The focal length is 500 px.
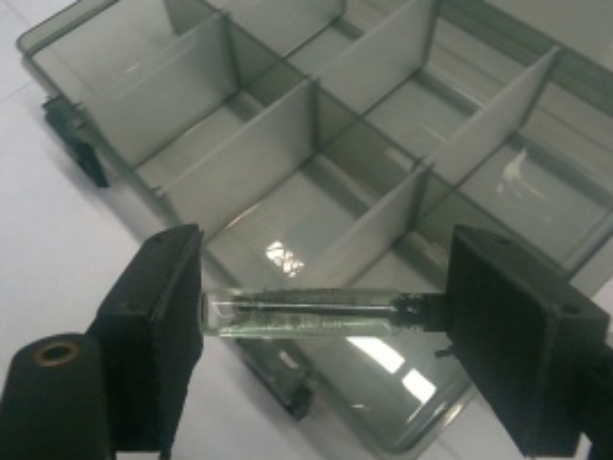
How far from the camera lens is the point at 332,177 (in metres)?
0.193

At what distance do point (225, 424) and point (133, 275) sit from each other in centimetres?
9.4

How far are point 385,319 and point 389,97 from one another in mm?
142

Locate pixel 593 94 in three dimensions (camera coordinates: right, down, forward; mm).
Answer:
(93, -44, 167)

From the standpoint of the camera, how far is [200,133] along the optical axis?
0.679ft

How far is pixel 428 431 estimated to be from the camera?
0.368 feet

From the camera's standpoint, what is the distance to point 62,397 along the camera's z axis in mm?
56

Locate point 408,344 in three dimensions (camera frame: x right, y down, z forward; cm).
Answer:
(3.3, 3.7, 16.2)

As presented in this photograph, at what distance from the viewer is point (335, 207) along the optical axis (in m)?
0.187

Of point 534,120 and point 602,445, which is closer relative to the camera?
point 602,445

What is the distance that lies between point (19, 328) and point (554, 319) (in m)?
0.175

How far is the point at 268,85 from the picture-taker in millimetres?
190

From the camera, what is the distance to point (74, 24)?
190 millimetres

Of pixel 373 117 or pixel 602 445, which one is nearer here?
pixel 602 445

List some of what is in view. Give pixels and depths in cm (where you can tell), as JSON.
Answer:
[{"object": "small clear glass vial", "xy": [314, 310]}, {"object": "box", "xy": [389, 115], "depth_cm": 20.5}]

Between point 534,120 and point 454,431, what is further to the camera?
point 534,120

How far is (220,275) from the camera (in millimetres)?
176

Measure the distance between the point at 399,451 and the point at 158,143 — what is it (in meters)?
0.148
